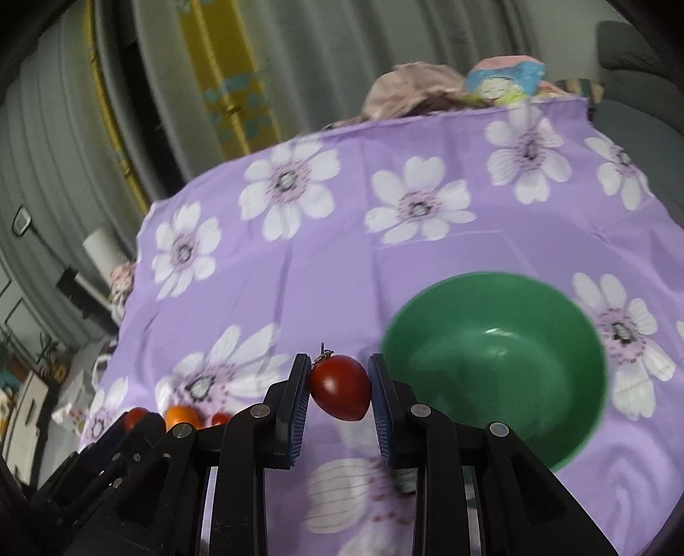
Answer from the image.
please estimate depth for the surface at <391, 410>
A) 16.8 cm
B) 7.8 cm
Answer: B)
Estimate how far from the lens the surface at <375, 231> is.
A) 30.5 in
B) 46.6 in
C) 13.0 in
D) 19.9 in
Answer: D)
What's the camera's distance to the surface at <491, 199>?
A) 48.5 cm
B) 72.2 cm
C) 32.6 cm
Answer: A)
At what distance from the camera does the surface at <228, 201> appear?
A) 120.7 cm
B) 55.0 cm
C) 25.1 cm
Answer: B)
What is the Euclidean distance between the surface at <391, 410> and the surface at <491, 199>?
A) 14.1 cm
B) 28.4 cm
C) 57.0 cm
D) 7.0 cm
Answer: C)
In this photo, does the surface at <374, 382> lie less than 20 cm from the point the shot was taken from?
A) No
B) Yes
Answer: B)
